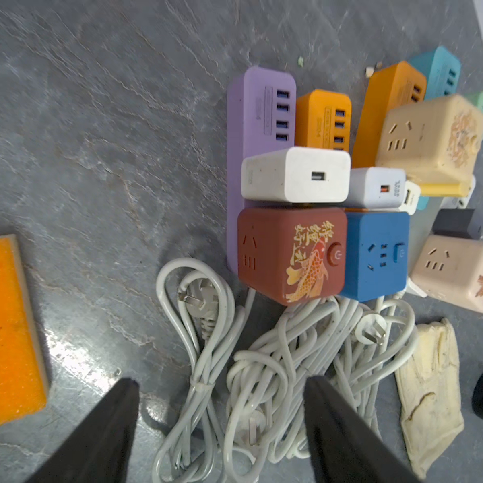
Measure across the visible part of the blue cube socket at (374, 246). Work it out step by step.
Physical size ≈ 5.9 cm
Endpoints: (373, 299), (376, 212)
Size in pixels = √((376 − 373)² + (299 − 212)²) = 87 px
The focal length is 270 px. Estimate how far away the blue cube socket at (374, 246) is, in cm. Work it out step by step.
Depth = focal length × physical size / size in pixels = 270 × 5.9 / 87 = 18.3 cm
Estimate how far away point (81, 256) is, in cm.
20.5
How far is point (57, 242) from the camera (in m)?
0.198
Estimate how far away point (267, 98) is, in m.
0.215
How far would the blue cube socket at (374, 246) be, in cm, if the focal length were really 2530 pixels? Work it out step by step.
Depth = focal length × physical size / size in pixels = 2530 × 5.9 / 87 = 171.6 cm
